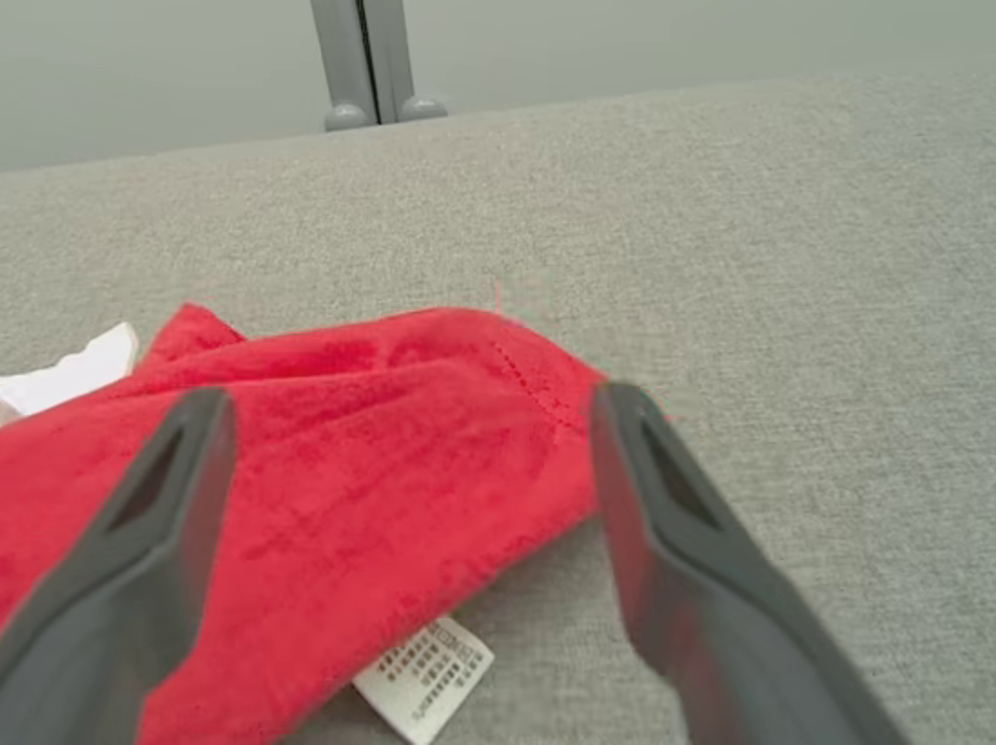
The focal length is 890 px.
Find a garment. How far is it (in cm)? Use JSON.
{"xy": [367, 484], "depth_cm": 19.3}
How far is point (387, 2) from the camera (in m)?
0.739
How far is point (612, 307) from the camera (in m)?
0.277
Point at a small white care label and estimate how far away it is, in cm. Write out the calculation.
Position in the image: (423, 675)
Opposite edges: (385, 720), (469, 635)
Apparent size = sqrt((469 - 385)^2 + (720 - 635)^2) = 120 px
Actual size ≈ 2.5 cm
Distance from the camera = focal length * actual size / apparent size = 890 * 2.5 / 120 = 18.5 cm
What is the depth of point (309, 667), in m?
0.171
